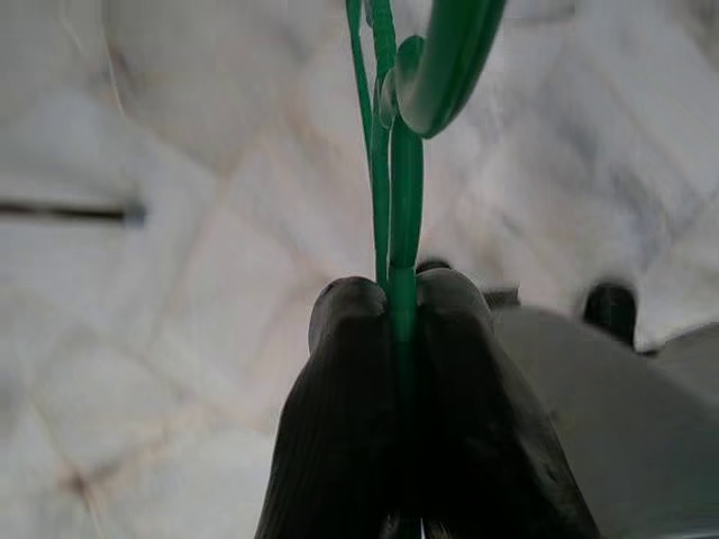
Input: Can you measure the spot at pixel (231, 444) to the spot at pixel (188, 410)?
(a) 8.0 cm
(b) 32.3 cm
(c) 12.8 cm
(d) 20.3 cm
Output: a
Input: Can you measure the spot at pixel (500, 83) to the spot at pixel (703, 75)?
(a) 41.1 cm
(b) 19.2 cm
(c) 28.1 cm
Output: c
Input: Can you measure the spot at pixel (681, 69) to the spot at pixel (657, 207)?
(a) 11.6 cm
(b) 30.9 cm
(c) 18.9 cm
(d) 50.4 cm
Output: c
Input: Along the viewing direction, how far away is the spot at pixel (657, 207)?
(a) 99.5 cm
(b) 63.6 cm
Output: b
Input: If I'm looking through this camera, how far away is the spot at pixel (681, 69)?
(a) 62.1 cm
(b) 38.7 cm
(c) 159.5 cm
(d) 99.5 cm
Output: a
